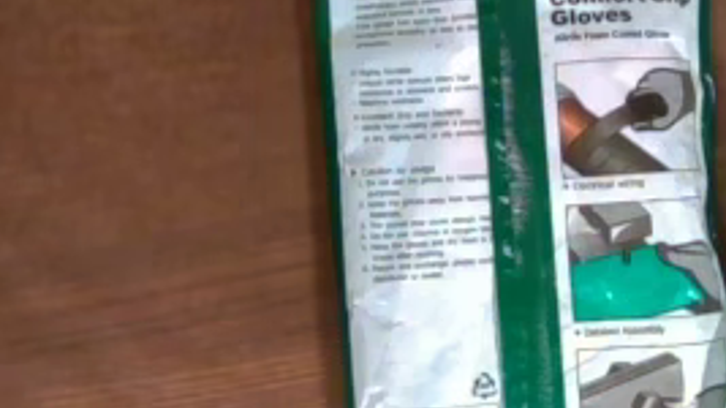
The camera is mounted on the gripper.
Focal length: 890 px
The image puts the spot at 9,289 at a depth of 31.5cm.
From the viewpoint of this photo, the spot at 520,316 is 29.5cm away.
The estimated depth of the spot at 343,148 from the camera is 29.8cm.
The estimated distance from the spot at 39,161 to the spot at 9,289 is 4.5cm.
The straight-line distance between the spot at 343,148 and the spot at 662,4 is 12.0cm.
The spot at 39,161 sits 31.5cm from the camera.
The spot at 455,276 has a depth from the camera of 29.7cm.
